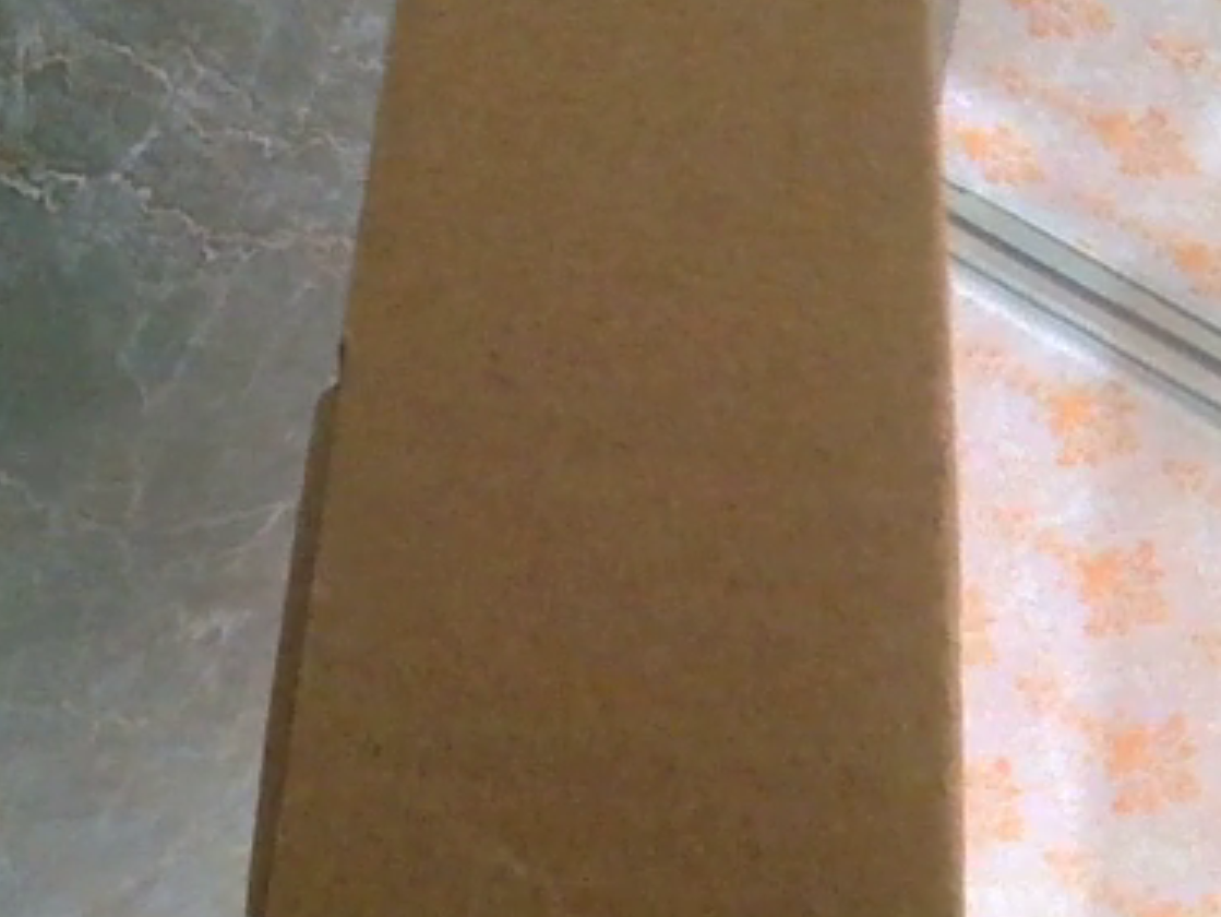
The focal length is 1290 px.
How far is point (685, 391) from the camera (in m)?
0.08
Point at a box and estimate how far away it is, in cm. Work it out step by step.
Location: (633, 587)
Endpoints: (299, 572), (954, 578)
Size in the image = √((954 − 299)² + (578 − 572)²) = 655 px
Real size ≈ 3.8 cm
Depth = focal length × real size ÷ size in the image = 1290 × 3.8 ÷ 655 = 7.5 cm
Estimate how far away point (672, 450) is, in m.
0.08
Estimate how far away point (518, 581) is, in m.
0.07
